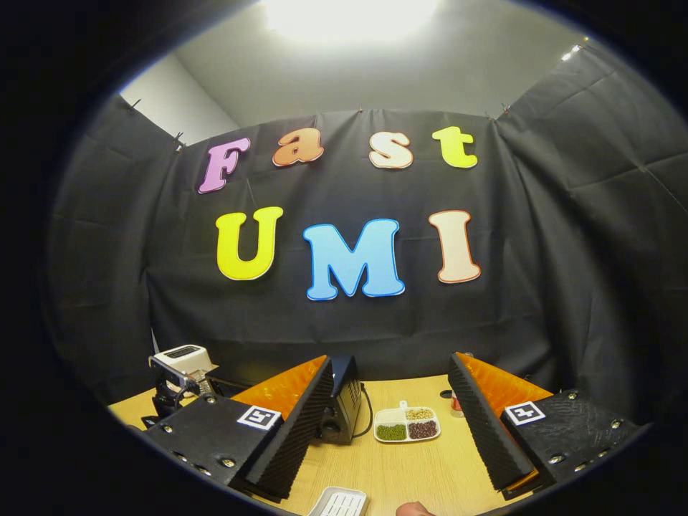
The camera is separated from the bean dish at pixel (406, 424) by 0.417 m.
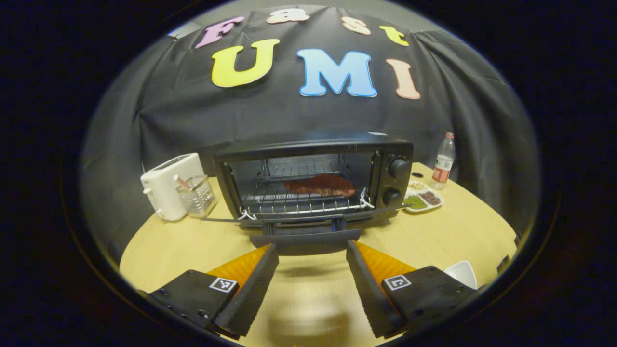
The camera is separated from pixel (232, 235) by 0.296 m.
